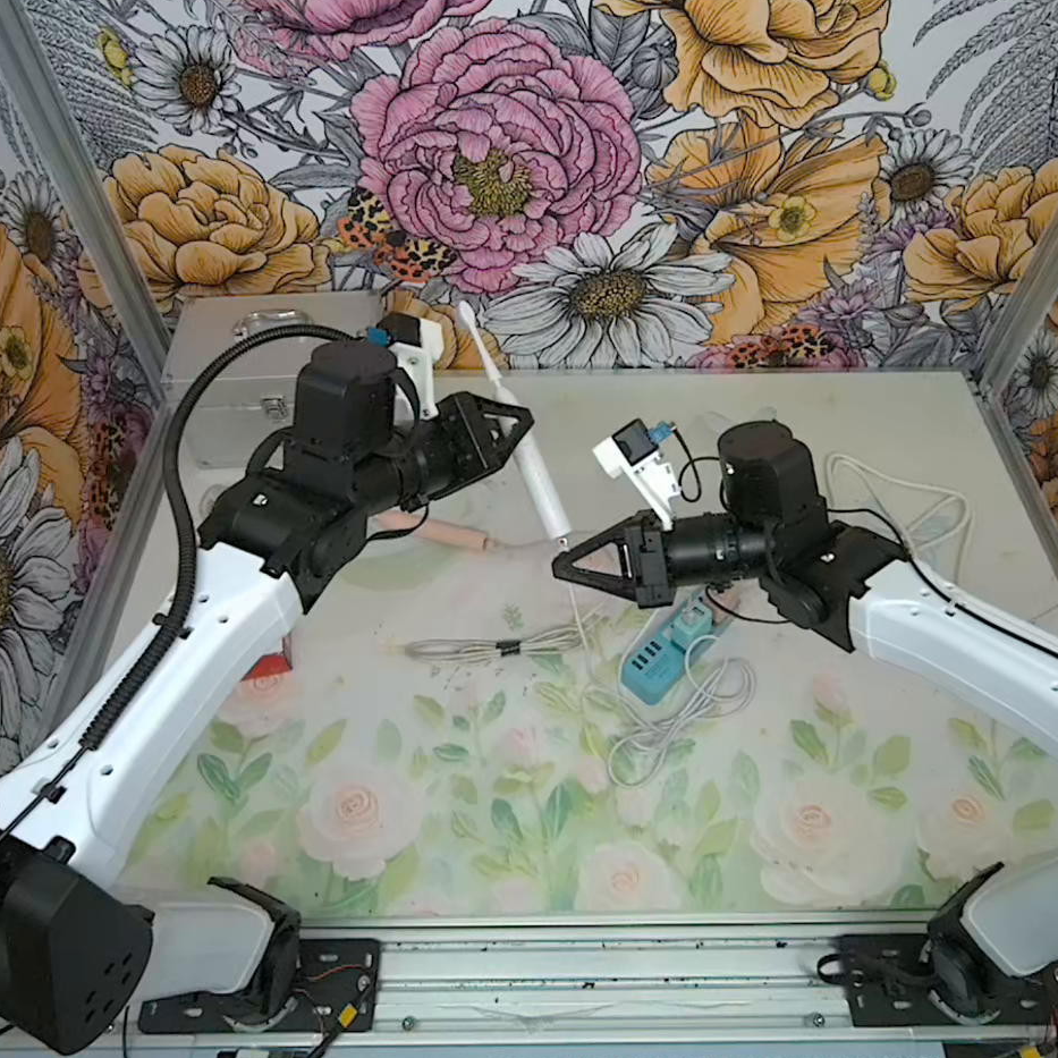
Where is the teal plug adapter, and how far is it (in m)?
(692, 625), 0.900 m
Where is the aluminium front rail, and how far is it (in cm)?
(462, 997), 76.3 cm
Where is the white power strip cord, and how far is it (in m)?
(949, 494), 1.092 m
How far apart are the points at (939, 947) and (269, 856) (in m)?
0.59
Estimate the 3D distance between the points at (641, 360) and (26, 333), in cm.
77.9
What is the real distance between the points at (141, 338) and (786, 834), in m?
1.00
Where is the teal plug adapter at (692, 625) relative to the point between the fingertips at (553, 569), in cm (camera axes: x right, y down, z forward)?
14.5, 7.9, 15.8
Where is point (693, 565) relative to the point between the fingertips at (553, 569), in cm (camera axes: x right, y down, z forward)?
11.1, -1.1, -5.3
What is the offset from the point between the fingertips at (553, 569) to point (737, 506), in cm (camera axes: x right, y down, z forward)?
14.1, -5.9, -7.7
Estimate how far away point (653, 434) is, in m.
0.71
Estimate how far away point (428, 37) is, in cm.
91.1
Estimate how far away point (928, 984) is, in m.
0.74
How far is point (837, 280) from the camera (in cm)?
115.7
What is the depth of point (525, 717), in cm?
92.4
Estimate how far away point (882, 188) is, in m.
1.05
